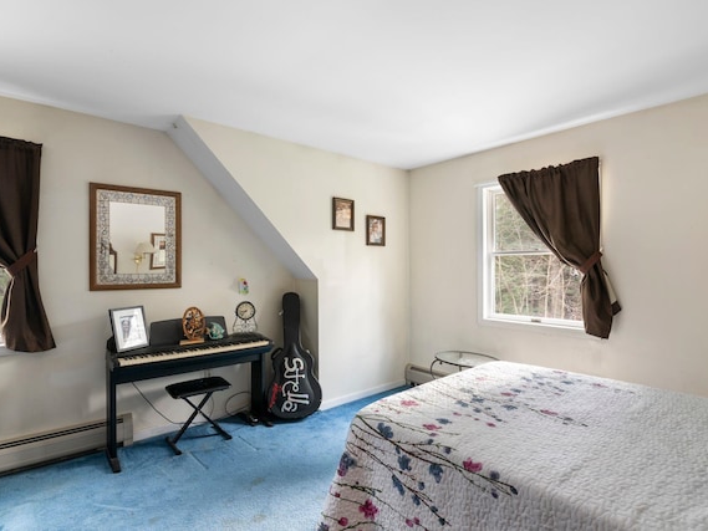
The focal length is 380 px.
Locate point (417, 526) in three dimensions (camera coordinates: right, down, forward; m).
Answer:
(0.22, 0.93, 1.34)

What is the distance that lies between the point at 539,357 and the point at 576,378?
3.33 ft

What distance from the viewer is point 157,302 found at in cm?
297

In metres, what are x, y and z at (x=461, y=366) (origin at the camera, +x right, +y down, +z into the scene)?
(0.92, 0.87, 3.26)

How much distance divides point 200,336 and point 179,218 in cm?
97

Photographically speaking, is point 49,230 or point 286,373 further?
point 286,373

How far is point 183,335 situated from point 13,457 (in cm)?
120

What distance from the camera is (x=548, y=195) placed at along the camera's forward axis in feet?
9.98

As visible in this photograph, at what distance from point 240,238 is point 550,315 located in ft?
9.09

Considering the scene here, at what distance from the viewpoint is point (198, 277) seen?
124 inches

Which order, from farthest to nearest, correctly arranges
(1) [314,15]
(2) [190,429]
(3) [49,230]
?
(2) [190,429], (3) [49,230], (1) [314,15]

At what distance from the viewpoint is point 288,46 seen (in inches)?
74.0

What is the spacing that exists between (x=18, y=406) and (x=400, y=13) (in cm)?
322

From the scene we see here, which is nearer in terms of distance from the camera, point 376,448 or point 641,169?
point 376,448

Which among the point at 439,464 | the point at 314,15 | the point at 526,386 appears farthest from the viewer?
the point at 526,386

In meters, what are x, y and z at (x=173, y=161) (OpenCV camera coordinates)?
(-1.46, -0.85, 3.06)

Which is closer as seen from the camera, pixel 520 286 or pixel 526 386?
pixel 526 386

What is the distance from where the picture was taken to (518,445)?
4.52ft

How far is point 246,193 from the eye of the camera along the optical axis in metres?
3.02

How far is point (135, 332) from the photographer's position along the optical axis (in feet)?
8.86

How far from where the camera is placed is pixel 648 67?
82.2 inches

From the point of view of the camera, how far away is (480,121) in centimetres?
285

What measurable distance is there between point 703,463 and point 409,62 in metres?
2.10
